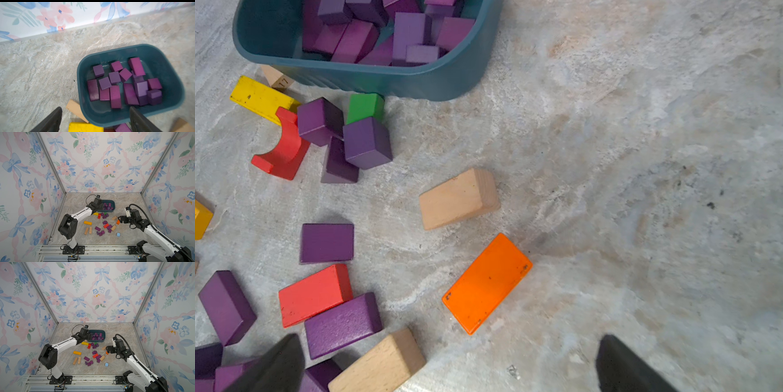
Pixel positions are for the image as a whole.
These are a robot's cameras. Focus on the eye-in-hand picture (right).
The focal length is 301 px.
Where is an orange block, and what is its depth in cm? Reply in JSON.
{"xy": [488, 282], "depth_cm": 21.2}
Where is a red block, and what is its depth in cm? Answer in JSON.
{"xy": [314, 295], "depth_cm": 26.2}
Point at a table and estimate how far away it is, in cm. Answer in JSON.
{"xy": [697, 144], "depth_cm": 21.9}
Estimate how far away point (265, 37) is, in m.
0.296
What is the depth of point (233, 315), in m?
0.281
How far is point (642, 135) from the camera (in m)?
0.230
